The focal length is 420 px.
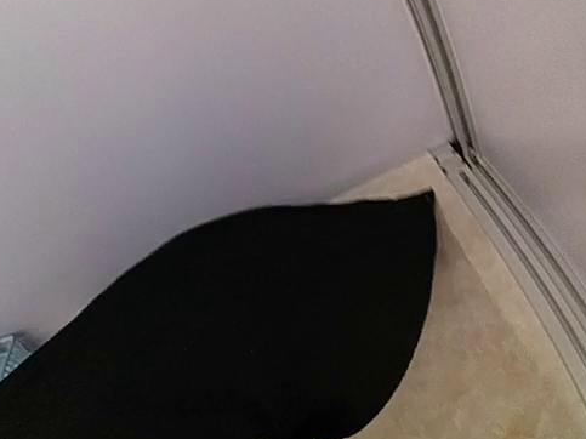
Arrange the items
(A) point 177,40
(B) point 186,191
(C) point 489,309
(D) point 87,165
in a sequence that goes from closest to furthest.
(C) point 489,309, (A) point 177,40, (D) point 87,165, (B) point 186,191

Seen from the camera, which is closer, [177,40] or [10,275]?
[177,40]

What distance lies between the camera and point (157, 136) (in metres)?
0.531

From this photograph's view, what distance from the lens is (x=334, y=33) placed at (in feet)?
1.572

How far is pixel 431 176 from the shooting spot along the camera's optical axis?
524 mm

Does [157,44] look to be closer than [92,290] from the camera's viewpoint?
Yes

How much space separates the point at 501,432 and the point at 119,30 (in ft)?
1.892

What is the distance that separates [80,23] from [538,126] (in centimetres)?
50.7

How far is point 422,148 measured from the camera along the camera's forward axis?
1.863 ft

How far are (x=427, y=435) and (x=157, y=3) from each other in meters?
0.532

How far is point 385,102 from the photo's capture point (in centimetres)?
55.8

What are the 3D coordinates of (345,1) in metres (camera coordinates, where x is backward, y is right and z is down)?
(-0.454, 0.065, -0.264)

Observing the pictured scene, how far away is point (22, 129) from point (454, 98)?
1.972ft

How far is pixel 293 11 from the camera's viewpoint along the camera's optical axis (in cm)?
45.3

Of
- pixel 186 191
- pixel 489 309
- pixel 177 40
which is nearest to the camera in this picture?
pixel 489 309

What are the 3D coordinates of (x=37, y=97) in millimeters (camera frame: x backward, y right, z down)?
(-453, -332, -163)

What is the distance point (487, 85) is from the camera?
413mm

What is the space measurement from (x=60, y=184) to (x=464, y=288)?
1.828 feet

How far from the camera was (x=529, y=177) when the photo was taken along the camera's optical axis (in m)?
0.418

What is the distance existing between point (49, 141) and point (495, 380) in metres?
0.606

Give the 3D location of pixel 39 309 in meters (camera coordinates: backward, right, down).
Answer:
(-0.718, -0.515, 0.181)

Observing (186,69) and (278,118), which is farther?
(278,118)

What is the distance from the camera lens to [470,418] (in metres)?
0.318
